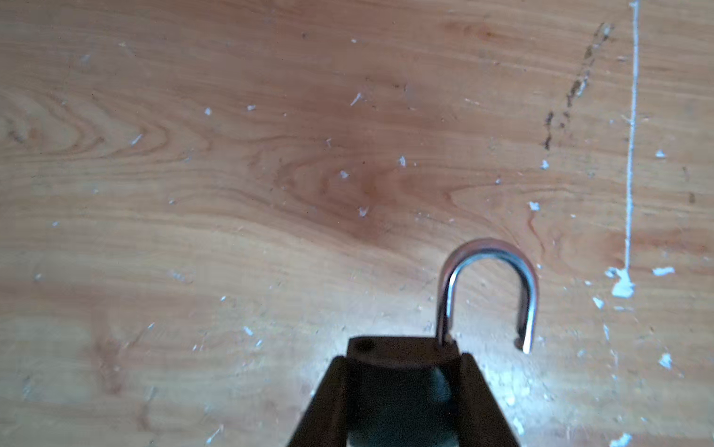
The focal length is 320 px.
Prompt: I want to know how far the surface at (462, 228) is from the surface at (399, 84).
1: 0.067 meters
2: 0.441 meters
3: 0.126 meters
4: 0.236 meters
Response: 1

Prompt: Checking: how far is the surface at (415, 420) from my camera right now?
1: 0.055 meters
2: 0.087 meters
3: 0.138 meters
4: 0.220 meters
Response: 2

Prompt: Report the depth value at the surface at (399, 84).
1: 0.071 meters
2: 0.134 meters
Response: 2

Prompt: The surface at (146, 74) is how far from the surface at (37, 110)?
1: 0.025 meters
2: 0.035 meters
3: 0.049 meters
Response: 3

Prompt: Compute the depth of the surface at (610, 228) in camera coordinates.
1: 0.419 meters
2: 0.239 meters
3: 0.136 meters
4: 0.735 meters
Response: 3

Prompt: More than 0.058 meters between the camera and the surface at (146, 74)?
1: No
2: Yes
Response: 2

Prompt: What's the camera's distance to the surface at (656, 274)?
1: 0.483 meters
2: 0.258 meters
3: 0.138 meters
Response: 3

Prompt: What's the camera's distance to the surface at (37, 110)?
1: 0.263 meters
2: 0.152 meters
Response: 2

